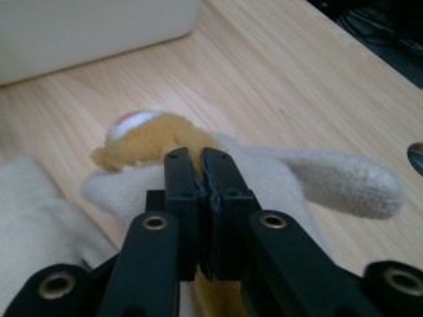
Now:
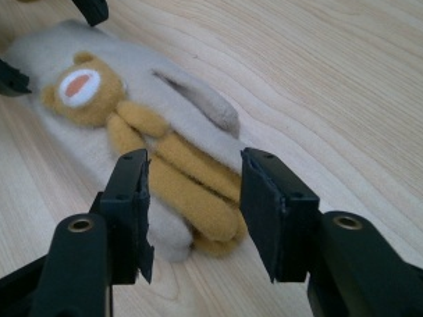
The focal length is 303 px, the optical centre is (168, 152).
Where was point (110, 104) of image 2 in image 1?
hidden
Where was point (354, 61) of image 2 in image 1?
hidden
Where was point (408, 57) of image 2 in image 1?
hidden
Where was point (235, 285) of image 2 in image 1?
out of view
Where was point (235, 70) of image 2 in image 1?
hidden
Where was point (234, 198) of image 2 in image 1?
out of view
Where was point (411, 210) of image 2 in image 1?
out of view
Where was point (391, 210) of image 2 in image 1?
out of view
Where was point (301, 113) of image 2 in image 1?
hidden
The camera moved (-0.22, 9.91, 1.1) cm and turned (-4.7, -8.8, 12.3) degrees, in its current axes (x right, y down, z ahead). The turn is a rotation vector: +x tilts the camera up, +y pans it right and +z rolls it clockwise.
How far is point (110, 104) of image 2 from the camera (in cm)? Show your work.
In image 1: hidden, so can't triangulate
Depth ≈ 16.6 cm
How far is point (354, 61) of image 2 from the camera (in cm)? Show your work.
In image 1: hidden, so can't triangulate
Depth ≈ 21.6 cm
